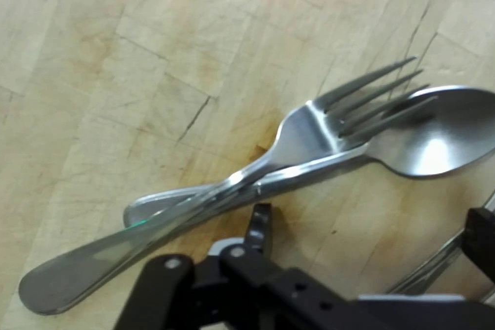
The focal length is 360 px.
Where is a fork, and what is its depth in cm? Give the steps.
Pixel: (303, 135)
Endpoints: (20, 298), (356, 111)
Size in pixels = √((356 - 20)² + (298 - 111)²) = 385 px
Actual size ≈ 17.2 cm
Depth = focal length × actual size / size in pixels = 360 × 17.2 / 385 = 16.1 cm
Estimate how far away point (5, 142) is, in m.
0.151
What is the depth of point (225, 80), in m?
0.151
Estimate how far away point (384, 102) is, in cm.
15.4
